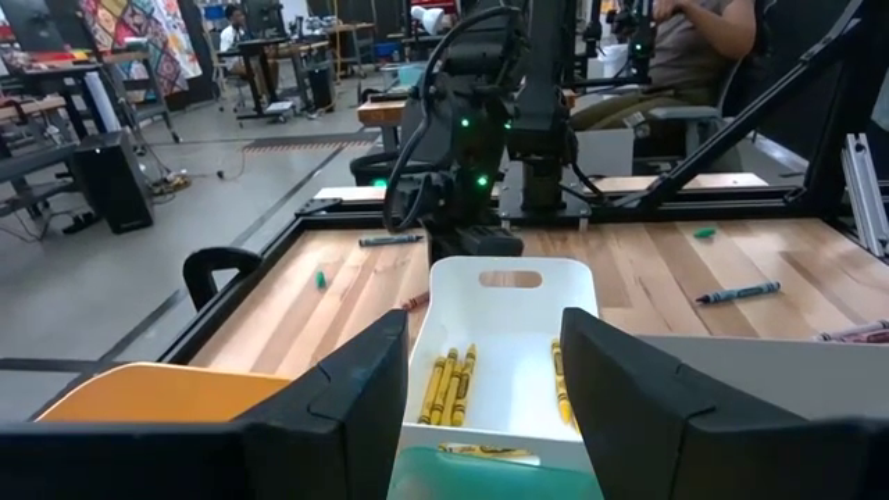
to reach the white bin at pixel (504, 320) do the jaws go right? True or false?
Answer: True
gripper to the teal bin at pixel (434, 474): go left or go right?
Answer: Left
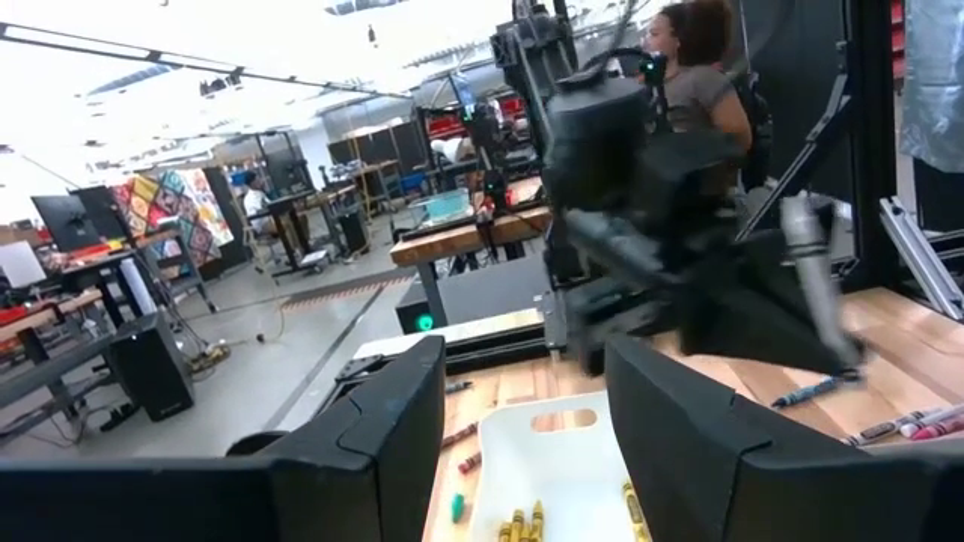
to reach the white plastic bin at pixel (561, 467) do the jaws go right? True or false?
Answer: True
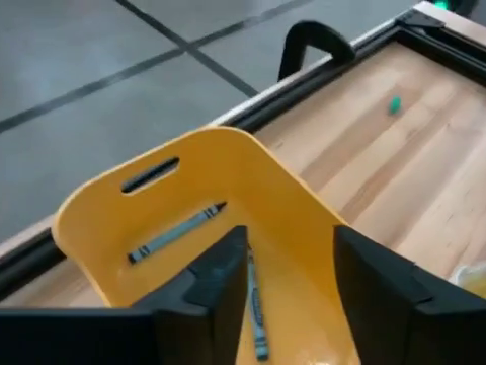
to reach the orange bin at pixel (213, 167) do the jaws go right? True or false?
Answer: False
